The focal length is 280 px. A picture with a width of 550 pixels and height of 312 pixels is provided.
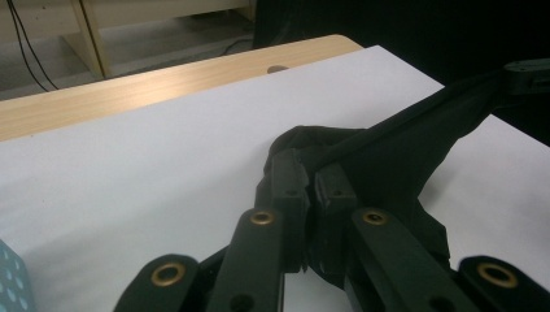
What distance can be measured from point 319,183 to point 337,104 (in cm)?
35.0

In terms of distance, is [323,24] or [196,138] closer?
[196,138]

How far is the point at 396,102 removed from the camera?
450 millimetres

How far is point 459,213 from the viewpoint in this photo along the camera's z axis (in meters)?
0.319

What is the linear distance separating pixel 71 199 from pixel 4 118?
0.169m

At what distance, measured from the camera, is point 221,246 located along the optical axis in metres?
0.246

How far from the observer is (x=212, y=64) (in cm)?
47.4

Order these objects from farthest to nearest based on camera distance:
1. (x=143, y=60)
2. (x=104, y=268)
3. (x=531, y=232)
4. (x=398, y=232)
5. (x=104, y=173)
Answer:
(x=143, y=60), (x=531, y=232), (x=104, y=173), (x=104, y=268), (x=398, y=232)

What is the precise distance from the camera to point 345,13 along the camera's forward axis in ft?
3.521

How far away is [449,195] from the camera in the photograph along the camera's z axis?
13.15 inches

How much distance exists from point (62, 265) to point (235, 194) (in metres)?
0.148

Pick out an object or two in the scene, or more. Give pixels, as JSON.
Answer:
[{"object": "cloth", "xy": [401, 150]}]

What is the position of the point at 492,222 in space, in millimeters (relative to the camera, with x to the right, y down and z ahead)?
(247, 76, 317)

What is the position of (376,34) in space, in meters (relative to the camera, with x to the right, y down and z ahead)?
(0.345, -0.413, 0.952)

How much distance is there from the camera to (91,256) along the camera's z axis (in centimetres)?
22.1

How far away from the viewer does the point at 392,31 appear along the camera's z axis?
2.922 feet

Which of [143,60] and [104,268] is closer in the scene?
[104,268]

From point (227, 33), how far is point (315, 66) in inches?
63.58
